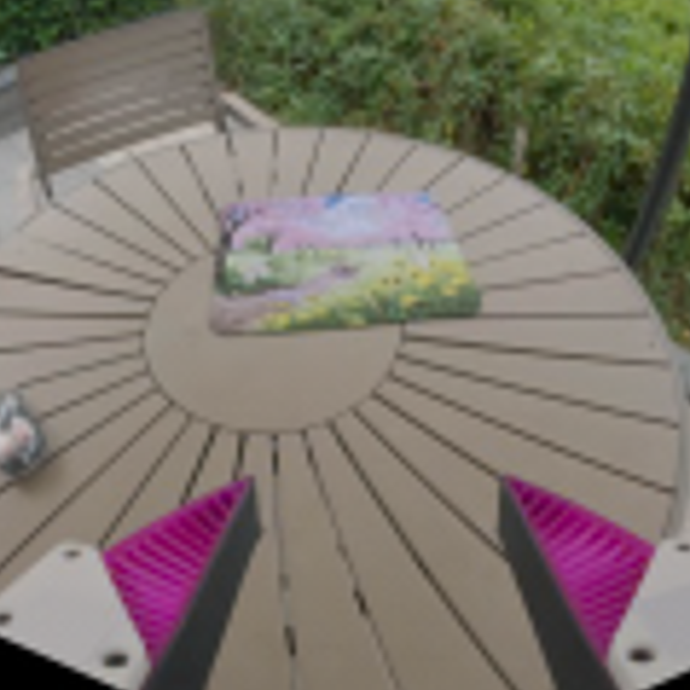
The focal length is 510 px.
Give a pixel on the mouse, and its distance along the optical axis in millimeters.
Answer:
[8,426], 373 millimeters

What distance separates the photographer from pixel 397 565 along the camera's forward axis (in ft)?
1.09

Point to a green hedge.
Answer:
(547,8)

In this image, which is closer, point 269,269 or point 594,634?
point 594,634

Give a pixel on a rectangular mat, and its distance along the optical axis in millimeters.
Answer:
(345, 258), 539 millimeters

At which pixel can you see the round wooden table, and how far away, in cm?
[460, 373], 44.5 cm

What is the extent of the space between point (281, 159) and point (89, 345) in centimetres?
38.3

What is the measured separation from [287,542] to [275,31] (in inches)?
99.73

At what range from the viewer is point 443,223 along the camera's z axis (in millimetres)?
584

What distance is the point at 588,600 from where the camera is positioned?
0.289 feet

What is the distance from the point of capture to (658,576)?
84mm

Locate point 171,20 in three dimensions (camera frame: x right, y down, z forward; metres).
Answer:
(-0.441, -0.766, 0.989)

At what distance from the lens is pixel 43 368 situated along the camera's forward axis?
43.4 centimetres

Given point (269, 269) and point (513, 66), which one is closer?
point (269, 269)

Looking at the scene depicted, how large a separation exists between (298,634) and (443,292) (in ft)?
1.15

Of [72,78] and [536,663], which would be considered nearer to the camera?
[536,663]

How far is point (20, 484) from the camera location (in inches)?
13.85

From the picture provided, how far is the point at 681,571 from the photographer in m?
0.08

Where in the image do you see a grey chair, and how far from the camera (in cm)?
(118, 78), 98.7 cm

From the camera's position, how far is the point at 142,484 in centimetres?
36.8

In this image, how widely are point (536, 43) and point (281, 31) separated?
1.29 metres

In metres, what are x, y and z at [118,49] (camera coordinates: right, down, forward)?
(-0.552, -0.674, 0.957)
